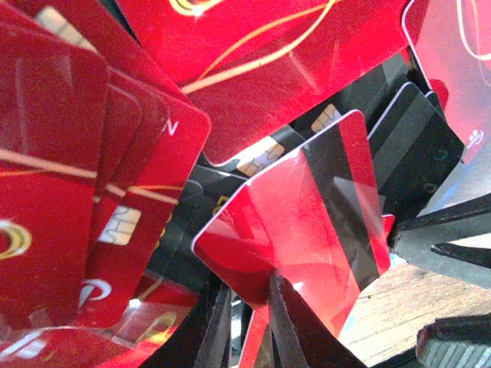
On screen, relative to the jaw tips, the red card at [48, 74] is higher.
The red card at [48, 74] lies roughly 3.1in from the fingertips.
